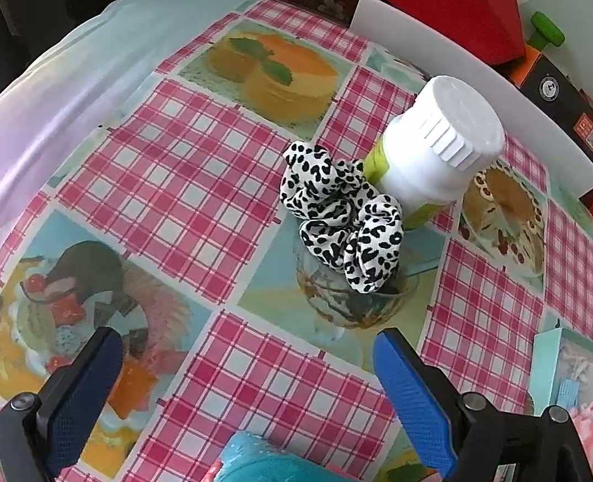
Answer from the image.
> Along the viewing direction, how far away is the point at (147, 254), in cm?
17 centimeters
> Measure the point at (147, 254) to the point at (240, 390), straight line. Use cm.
9 centimeters
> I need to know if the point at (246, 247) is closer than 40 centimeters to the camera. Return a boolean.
true
